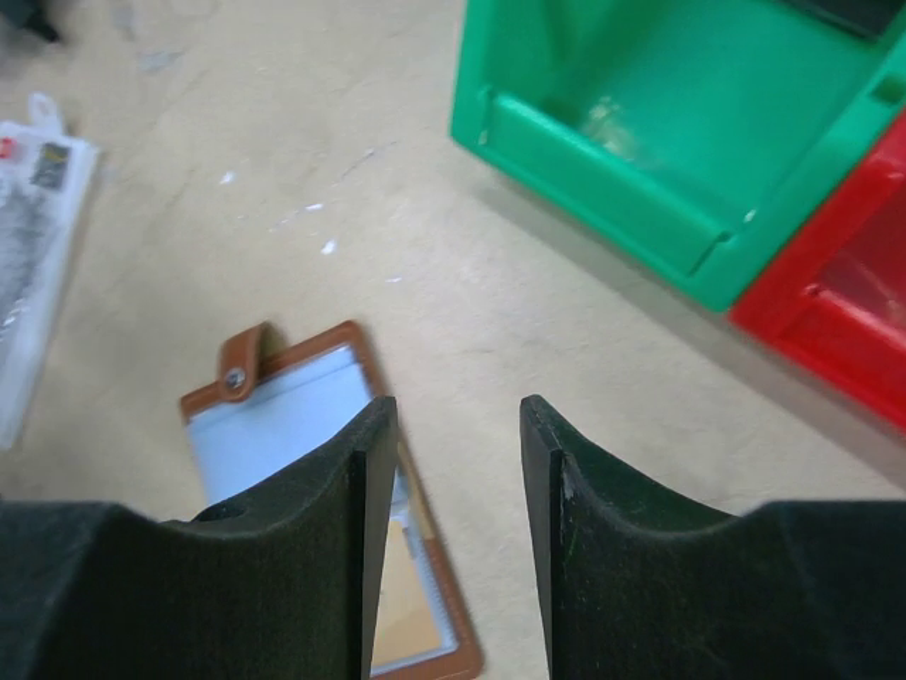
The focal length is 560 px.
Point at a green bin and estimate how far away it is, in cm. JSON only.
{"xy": [690, 126], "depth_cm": 21.6}
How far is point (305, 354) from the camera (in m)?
0.251
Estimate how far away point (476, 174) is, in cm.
24.1
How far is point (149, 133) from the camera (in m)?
0.296
